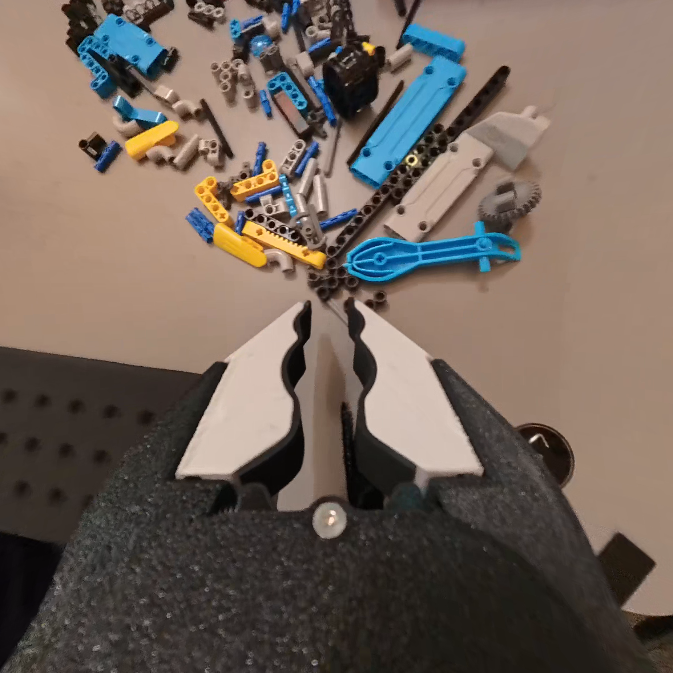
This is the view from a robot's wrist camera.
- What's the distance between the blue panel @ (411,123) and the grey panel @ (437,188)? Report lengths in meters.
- Roughly 0.044 meters
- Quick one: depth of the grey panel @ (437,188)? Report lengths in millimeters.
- Roughly 169 millimeters
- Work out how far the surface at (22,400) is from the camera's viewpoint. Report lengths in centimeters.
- Roughly 16.6 centimeters
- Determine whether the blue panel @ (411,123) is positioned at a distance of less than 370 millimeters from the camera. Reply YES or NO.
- YES
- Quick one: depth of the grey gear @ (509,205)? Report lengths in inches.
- Roughly 5.9 inches
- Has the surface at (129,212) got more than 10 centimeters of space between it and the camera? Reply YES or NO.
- YES
